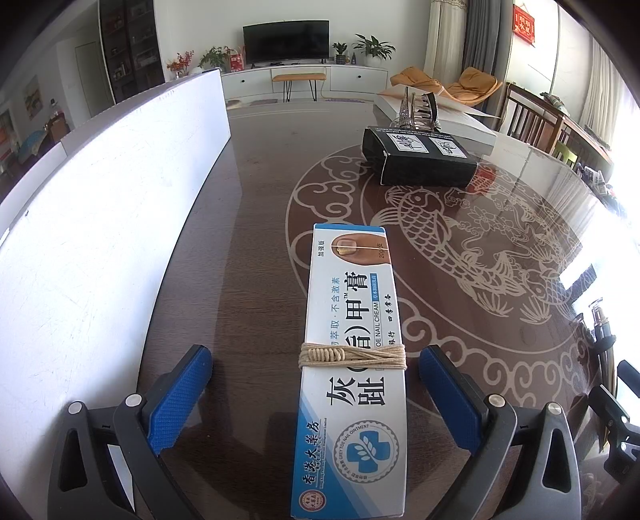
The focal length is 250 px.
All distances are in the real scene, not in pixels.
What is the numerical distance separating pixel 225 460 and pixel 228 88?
298.8 centimetres

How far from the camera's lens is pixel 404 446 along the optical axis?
6.8 centimetres

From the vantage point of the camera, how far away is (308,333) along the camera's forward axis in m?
0.10

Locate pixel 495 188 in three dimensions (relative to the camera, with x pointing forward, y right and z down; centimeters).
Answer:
(21.5, 21.2, -10.3)

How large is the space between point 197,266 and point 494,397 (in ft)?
0.57

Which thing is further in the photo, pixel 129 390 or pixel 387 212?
pixel 387 212

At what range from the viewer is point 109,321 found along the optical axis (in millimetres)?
89

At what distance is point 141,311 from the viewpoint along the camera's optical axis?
0.12 metres

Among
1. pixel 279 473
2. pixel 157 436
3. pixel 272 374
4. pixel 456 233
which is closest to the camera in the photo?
pixel 157 436

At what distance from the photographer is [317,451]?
69 mm

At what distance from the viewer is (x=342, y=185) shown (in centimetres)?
19.9

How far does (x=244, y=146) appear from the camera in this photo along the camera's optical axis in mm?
255

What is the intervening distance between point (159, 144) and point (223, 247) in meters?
0.09

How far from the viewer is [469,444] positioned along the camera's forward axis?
0.05 metres

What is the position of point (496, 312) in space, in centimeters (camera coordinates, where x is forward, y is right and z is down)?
(12.6, 11.8, 2.3)

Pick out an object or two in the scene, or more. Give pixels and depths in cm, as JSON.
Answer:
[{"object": "fish inlay", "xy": [452, 240], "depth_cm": 16.2}, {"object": "dark table", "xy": [248, 248], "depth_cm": 15.8}, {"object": "black box", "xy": [420, 158], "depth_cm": 17.5}, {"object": "nail cream box", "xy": [351, 373], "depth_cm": 8.7}, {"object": "glittery holder", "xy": [416, 112], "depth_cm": 22.1}]

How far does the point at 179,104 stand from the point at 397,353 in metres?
0.22

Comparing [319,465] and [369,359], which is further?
[369,359]
